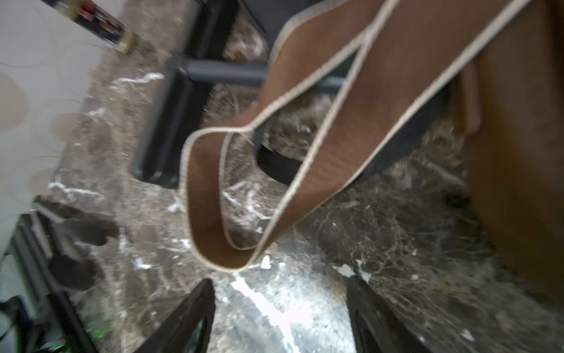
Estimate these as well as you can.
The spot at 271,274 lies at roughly 159 millimeters from the camera.
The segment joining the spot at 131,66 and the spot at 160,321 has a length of 337 millimeters.
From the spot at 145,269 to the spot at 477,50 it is 302 millimeters.
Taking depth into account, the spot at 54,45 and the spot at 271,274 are 521 millimeters apart.
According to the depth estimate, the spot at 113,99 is 316 millimeters from the camera.
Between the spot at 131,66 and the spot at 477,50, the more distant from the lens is the spot at 131,66.
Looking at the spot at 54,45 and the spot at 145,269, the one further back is the spot at 54,45.
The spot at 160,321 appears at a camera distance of 198 millimeters.
